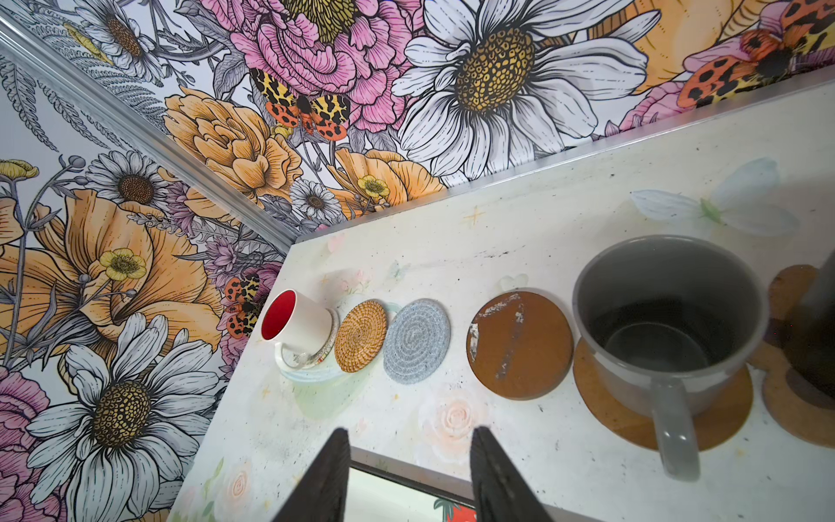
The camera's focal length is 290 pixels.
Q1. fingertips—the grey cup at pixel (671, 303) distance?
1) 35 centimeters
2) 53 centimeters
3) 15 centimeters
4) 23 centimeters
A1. 4

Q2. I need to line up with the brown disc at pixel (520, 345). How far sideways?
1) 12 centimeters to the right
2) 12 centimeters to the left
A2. 1

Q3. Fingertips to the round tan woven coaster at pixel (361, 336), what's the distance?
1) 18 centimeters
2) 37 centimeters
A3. 2

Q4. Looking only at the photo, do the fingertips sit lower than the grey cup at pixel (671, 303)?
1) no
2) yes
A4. 2

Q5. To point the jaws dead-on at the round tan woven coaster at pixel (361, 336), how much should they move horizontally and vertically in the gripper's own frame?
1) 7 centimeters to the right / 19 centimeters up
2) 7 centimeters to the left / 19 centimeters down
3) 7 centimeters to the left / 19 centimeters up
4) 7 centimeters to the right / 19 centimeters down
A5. 2

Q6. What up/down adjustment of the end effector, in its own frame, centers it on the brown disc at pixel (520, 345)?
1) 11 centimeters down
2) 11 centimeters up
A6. 1

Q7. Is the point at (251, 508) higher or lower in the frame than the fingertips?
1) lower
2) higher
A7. 1

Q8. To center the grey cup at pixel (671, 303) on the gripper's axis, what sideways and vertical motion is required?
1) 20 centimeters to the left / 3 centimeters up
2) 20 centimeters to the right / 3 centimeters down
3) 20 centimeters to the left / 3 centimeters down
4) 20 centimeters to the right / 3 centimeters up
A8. 2

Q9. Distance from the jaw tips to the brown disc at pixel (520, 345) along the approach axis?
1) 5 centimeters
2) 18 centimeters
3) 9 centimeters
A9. 2

